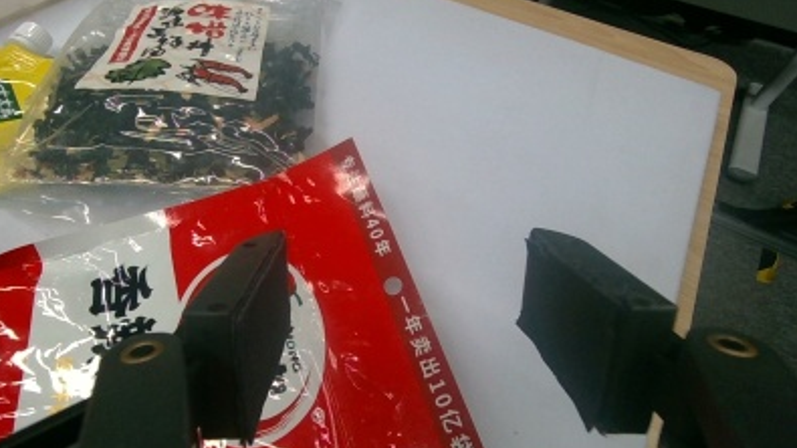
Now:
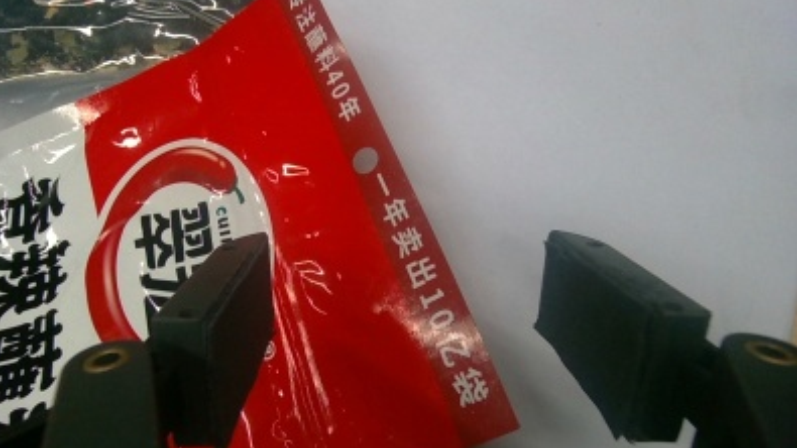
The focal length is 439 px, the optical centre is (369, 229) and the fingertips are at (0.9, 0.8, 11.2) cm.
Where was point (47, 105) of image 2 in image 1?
[139, 209]
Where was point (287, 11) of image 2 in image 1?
[339, 169]
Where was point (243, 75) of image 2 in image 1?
[302, 209]
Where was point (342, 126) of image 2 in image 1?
[377, 259]
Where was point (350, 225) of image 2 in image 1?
[380, 330]
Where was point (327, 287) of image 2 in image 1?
[362, 373]
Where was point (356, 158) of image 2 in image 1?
[386, 283]
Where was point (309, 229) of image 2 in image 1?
[350, 330]
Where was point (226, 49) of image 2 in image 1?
[289, 187]
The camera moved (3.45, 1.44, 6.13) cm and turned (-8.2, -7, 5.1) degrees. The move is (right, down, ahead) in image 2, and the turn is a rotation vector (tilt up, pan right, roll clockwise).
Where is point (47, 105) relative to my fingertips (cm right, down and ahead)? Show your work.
Match in image 1: (139, 209)
Lens distortion: small
With the camera's turn undone = (139, 209) rotated by (8.2, 7, -5.1) degrees = (198, 166)
Shift in x = 198 - 47 = 151 px
Pixels from centre = 198 - 369 = -171 px
Depth = (focal length * move right - pixels from centre * move ahead) / shift = (439 * 3.45 - (-171) * 6.13) / 151 = (1514.55 - (-1048.23)) / 151 = 2562.78 / 151 = 17.0 cm
Right of the camera = (x - centre x) * depth / focal length = (47 - 369) * 17.0 / 439 = -12.5 cm
Down from the camera = (y - centre y) * depth / focal length = (105 - 229) * 17.0 / 439 = -4.8 cm
From the fingertips = (right, down, depth) - fingertips = (-12.5, -4.8, 17.0) - (0.9, 0.8, 11.2) = (-13.4, -5.6, 5.8) cm
Between the fingers? no
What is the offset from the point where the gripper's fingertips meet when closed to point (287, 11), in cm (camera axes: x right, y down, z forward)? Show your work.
Match in image 1: (339, 169)
Lens distortion: small
With the camera's turn undone = (339, 169) rotated by (8.2, 7, -5.1) degrees = (384, 104)
Shift in x = 384 - 287 = 97 px
Pixels from centre = 384 - 369 = 15 px
Depth = (focal length * move right - pixels from centre * move ahead) / shift = (439 * 3.45 - 15 * 6.13) / 97 = (1514.55 - 91.95) / 97 = 1422.6 / 97 = 14.7 cm
Right of the camera = (x - centre x) * depth / focal length = (287 - 369) * 14.7 / 439 = -2.7 cm
Down from the camera = (y - centre y) * depth / focal length = (11 - 229) * 14.7 / 439 = -7.3 cm
From the fingertips = (right, down, depth) - fingertips = (-2.7, -7.3, 14.7) - (0.9, 0.8, 11.2) = (-3.6, -8.1, 3.5) cm
Between the fingers? no
